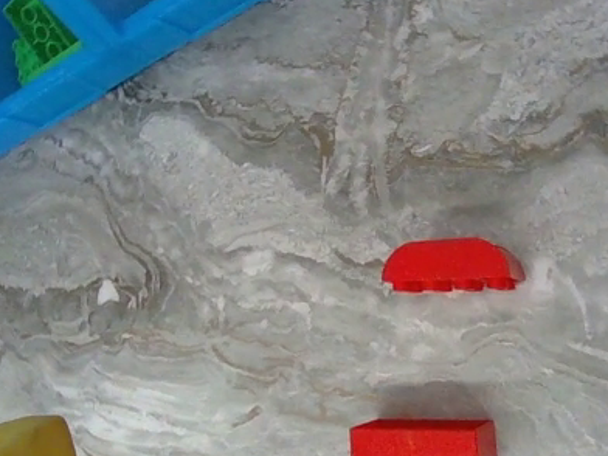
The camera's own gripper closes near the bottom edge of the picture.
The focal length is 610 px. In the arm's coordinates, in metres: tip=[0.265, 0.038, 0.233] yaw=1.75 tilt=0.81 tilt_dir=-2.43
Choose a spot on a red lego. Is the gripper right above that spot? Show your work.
Red lego: at (435, 449)
Going straight down, the gripper lands at: (574, 383)
Error right in the image ≈ -0.059 m
Error up in the image ≈ -0.028 m
Image right, in the arm's axes = (cos(yaw), sin(yaw)) = (cos(1.75), sin(1.75)) = (-0.178, 0.984)
Image up, in the arm's axes = (-sin(yaw), cos(yaw)) = (-0.984, -0.178)
Move = error right × image right + error up × image up = -0.059 × (-0.178, 0.984) + (-0.028) × (-0.984, -0.178) = (0.038, -0.053) m
Target = tip + move = (0.265, 0.038) + (0.038, -0.053) = (0.303, -0.015) m
Distance to move = √(0.038² + (-0.053)²) = 0.065 m
Lined up (within 0.02 m)? 0.065 ≥ 0.02, so no
